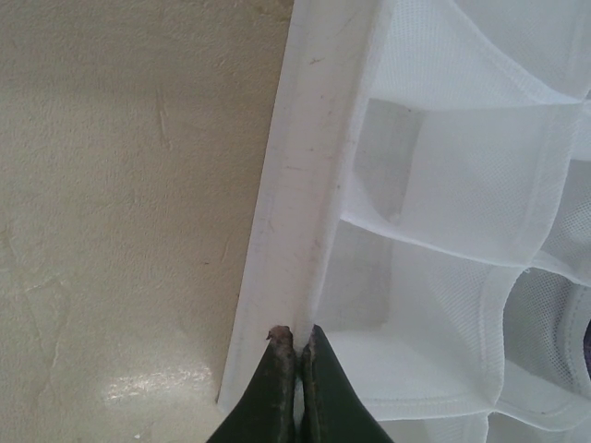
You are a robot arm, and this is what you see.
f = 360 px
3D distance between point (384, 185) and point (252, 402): 149 millimetres
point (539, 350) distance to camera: 241 millimetres
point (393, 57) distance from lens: 160 millimetres
